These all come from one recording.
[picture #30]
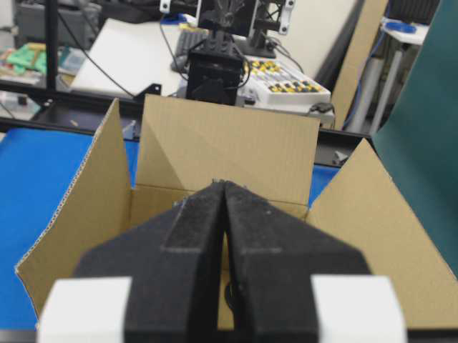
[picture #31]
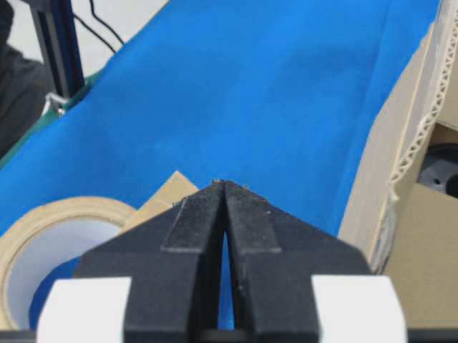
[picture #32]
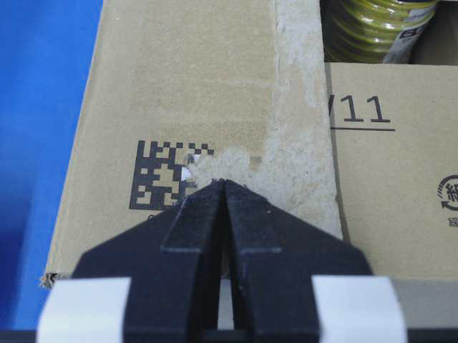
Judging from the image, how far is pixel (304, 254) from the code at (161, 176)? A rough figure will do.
roughly 7 cm
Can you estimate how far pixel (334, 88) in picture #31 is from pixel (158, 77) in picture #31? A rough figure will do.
roughly 14 cm
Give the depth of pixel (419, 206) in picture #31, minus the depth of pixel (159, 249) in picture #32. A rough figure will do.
11 cm
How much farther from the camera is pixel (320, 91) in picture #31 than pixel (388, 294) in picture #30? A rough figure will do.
29 cm
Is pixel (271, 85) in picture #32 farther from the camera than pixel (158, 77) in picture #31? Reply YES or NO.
NO
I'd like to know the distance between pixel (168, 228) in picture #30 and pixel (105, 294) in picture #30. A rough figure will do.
roughly 3 cm
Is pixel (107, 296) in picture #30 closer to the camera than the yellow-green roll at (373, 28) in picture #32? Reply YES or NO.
YES
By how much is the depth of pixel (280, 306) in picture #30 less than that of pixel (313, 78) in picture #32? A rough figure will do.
9 cm
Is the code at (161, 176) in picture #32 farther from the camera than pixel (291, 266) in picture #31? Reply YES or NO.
YES
